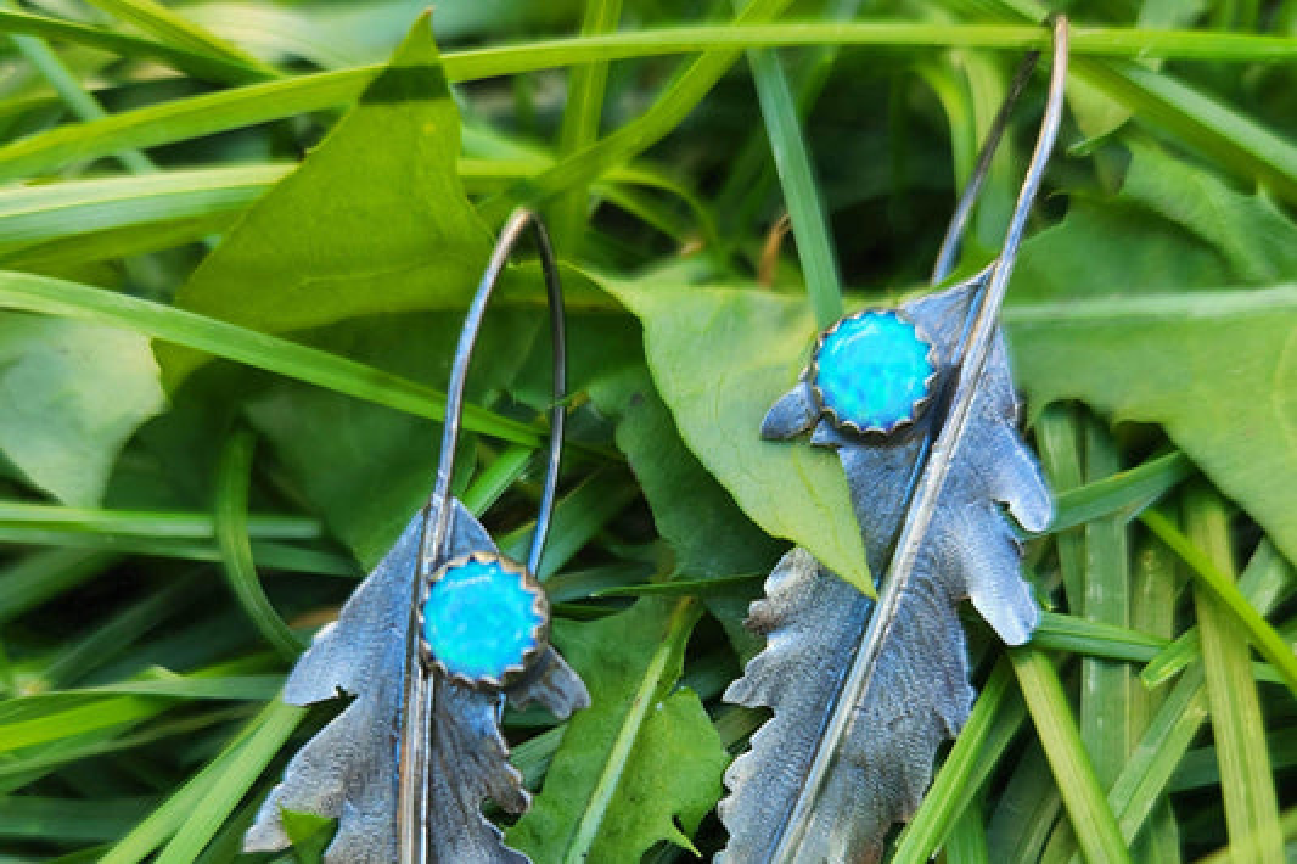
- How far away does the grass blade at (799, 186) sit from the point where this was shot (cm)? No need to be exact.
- 11 cm
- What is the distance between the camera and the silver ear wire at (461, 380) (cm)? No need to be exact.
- 10 cm
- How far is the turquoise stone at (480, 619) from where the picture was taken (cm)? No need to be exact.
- 10 cm
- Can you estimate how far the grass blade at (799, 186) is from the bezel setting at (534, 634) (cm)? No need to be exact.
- 3 cm
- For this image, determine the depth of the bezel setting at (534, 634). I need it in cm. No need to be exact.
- 10 cm
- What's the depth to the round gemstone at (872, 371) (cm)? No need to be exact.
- 10 cm
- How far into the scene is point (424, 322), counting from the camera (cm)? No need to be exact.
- 11 cm
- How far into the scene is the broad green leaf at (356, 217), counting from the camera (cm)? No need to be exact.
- 10 cm
